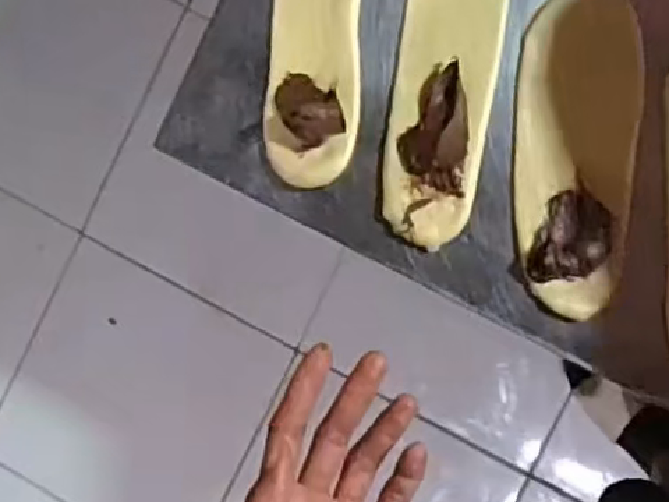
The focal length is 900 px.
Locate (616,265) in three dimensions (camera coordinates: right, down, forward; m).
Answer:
(0.166, 0.009, 0.519)

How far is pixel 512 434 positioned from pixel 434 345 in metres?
0.183

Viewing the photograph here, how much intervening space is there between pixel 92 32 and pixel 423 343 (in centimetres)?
80.4

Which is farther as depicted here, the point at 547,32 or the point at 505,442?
the point at 505,442

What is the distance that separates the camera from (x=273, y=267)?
66.44 inches

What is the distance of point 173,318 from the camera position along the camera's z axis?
158.3 cm

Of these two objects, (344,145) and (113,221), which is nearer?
(344,145)

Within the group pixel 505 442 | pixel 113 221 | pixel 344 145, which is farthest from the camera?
pixel 113 221

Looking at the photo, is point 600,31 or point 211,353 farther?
point 211,353

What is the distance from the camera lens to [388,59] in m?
0.549

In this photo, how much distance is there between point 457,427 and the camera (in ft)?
4.647

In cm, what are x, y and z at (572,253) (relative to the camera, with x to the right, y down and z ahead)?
(14.0, 0.1, 52.0)

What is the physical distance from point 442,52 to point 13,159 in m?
1.313

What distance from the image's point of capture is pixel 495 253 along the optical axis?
21.04 inches

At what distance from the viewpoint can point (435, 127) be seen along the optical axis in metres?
0.531

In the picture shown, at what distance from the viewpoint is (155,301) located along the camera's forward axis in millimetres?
1574

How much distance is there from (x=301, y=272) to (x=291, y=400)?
4.010 feet

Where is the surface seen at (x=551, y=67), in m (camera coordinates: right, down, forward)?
(0.130, -0.110, 0.526)

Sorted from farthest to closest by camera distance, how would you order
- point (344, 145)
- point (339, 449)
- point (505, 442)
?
1. point (505, 442)
2. point (344, 145)
3. point (339, 449)

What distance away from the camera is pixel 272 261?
1688 mm

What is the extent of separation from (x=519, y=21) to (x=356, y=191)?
14.3cm

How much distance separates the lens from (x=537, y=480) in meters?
1.380

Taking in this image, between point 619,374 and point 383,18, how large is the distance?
25.9cm
